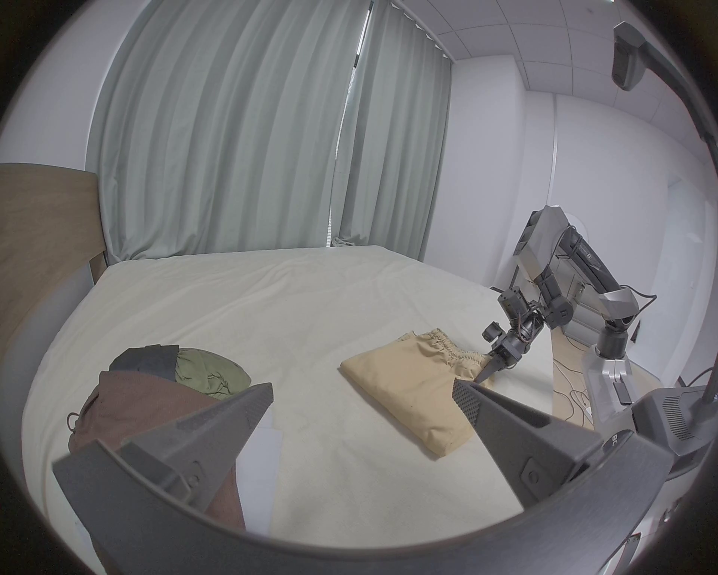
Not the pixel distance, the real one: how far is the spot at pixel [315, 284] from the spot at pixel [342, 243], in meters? 0.9 meters or so.
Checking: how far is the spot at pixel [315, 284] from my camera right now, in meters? About 0.7 meters from the camera.
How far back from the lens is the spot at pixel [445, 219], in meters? Close to 2.1 meters.
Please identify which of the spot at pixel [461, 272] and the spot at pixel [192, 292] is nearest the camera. The spot at pixel [192, 292], I think.
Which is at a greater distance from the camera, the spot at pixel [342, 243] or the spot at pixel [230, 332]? Probably the spot at pixel [342, 243].
